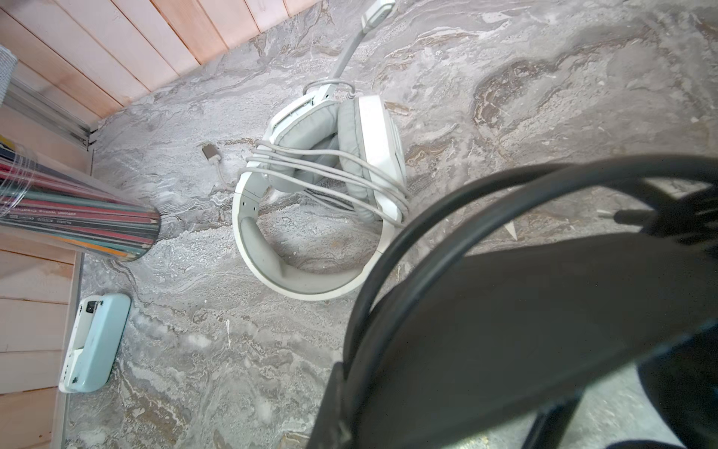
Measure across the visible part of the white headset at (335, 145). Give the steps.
Physical span ≈ 14.6 cm
Edges: (282, 109), (407, 195)
Apparent span = √((407 − 282)² + (195 − 109)²) = 152 px
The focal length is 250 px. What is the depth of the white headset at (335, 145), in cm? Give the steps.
Distance = focal length × physical span ÷ apparent span = 250 × 14.6 ÷ 152 = 24.0 cm
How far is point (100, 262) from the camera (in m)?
0.375
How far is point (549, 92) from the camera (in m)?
0.294
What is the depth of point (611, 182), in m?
0.062
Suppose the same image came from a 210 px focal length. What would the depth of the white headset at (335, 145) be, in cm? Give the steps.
Distance = focal length × physical span ÷ apparent span = 210 × 14.6 ÷ 152 = 20.2 cm
